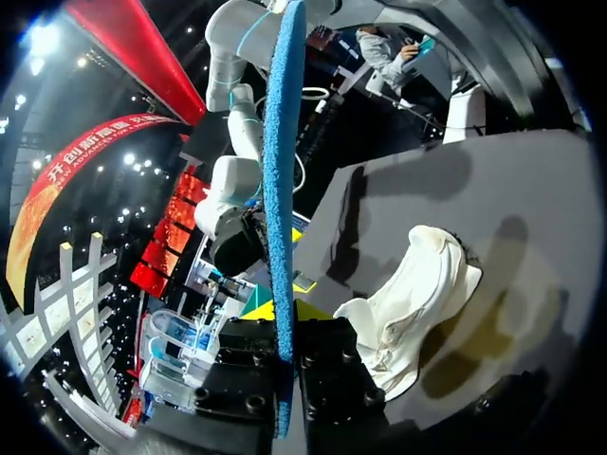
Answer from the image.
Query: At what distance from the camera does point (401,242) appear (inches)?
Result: Roughly 14.5 inches.
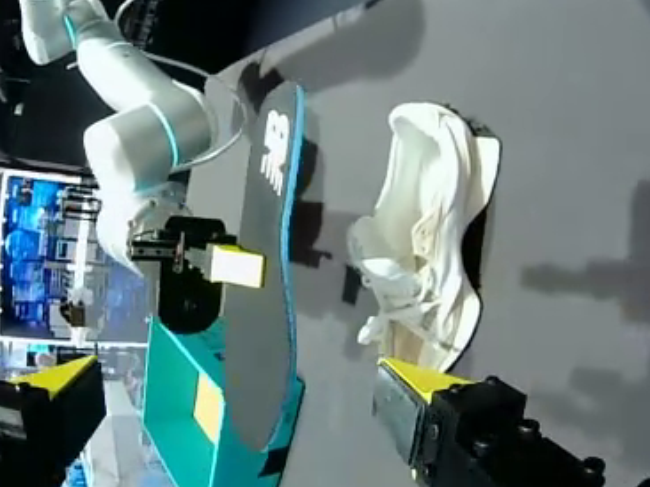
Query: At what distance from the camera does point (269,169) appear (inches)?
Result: Roughly 9.9 inches.
